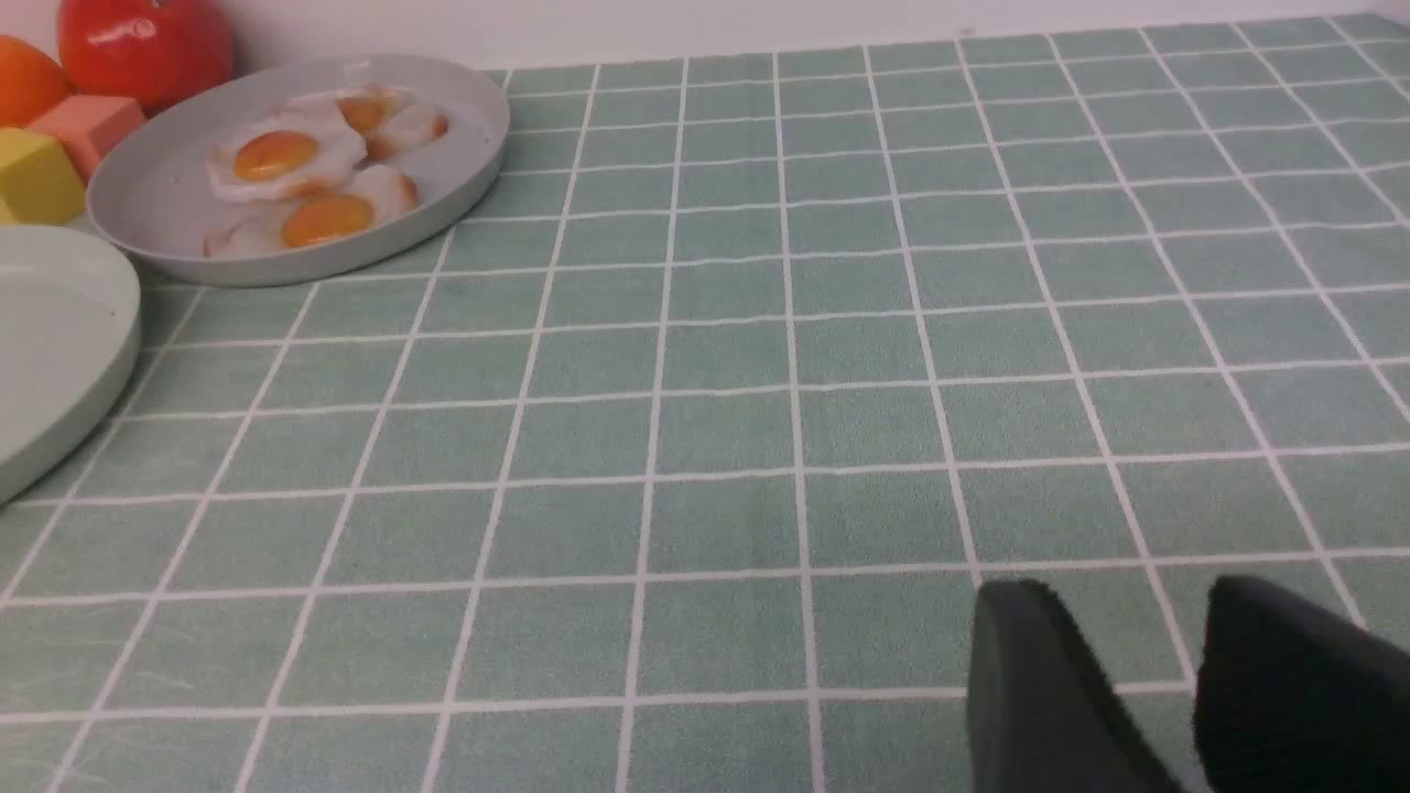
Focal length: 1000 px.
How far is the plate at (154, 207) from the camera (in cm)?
42.5
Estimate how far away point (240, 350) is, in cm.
38.1
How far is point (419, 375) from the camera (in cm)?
36.4
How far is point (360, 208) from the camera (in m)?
0.43
